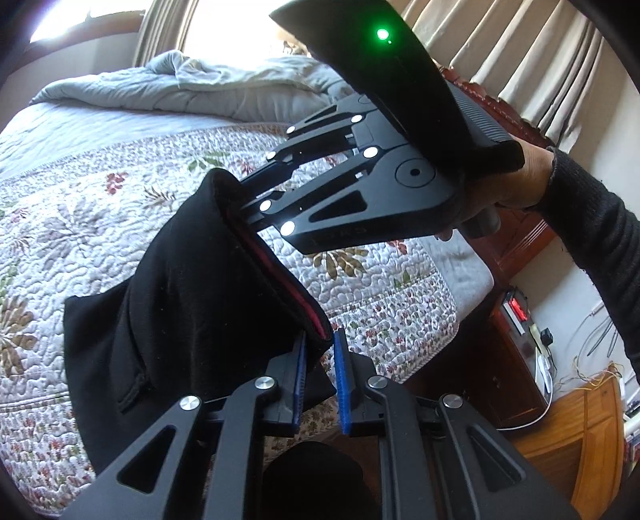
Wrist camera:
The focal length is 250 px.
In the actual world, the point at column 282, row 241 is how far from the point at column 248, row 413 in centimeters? 37.4
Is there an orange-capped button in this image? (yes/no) No
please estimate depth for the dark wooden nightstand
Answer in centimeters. 60.5
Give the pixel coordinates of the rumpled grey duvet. column 224, row 88
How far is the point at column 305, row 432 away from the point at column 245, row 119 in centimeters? 88.1
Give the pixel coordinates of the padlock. Can't see any padlock
